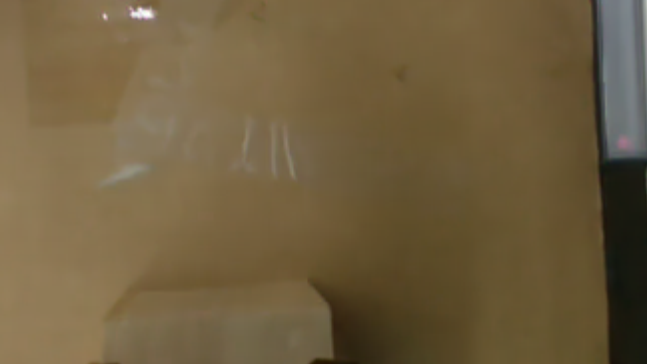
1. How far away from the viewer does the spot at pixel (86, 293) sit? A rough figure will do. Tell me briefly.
The spot at pixel (86, 293) sits about 285 mm away.
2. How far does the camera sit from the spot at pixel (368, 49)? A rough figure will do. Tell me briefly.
The camera is 294 mm from the spot at pixel (368, 49).
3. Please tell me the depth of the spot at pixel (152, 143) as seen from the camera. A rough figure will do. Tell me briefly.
It's 286 mm away.
